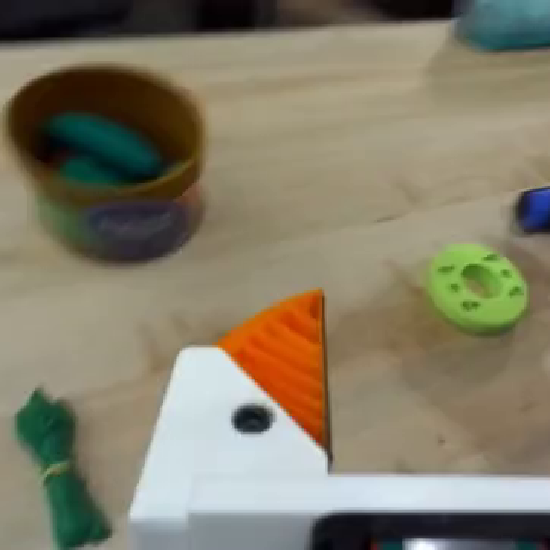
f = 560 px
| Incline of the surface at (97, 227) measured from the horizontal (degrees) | 86° |
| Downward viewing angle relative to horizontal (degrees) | 53° |
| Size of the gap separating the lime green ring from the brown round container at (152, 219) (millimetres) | 200 mm |
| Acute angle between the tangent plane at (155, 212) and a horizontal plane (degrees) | 86° |
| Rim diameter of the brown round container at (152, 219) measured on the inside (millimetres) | 122 mm |
